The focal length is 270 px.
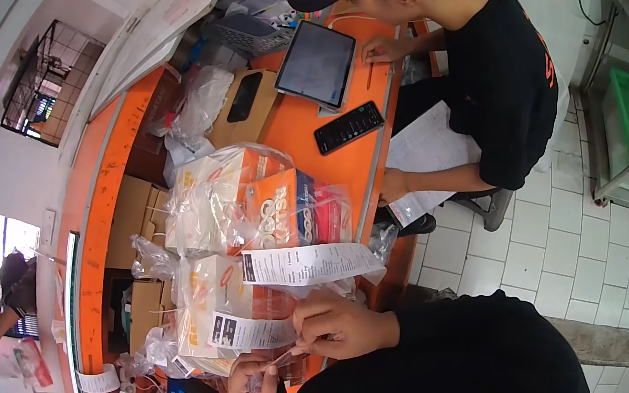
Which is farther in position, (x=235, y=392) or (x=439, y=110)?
(x=439, y=110)

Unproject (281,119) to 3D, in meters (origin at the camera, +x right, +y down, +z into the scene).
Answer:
(-0.093, -0.218, 0.731)

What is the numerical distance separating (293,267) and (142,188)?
0.499m

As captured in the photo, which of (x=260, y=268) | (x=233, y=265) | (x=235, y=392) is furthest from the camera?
(x=233, y=265)

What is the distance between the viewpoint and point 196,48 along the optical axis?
0.802m

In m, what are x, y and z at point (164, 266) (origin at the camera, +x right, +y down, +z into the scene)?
(-0.381, 0.171, 0.588)

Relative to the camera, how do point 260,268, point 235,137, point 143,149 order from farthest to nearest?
point 143,149
point 235,137
point 260,268

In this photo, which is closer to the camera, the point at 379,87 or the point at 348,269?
the point at 348,269

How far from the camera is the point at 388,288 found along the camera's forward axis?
1066mm

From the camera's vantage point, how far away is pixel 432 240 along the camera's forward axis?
1.158 m

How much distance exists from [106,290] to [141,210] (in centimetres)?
24.2

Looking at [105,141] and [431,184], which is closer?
[105,141]

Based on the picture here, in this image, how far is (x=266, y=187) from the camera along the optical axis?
0.442m

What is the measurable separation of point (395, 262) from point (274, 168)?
74.2cm

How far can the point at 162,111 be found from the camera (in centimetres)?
86.7

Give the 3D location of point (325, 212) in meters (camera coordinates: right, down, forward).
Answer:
(0.018, 0.026, 0.440)

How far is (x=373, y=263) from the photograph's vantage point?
0.455 m

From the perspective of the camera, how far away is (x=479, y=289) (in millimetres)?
974

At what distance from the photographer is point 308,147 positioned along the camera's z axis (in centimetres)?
65.0

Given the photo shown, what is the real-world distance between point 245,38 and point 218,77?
0.663ft

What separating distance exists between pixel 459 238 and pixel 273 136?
0.930 meters

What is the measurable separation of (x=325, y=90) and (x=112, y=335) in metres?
0.881

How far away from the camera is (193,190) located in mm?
444
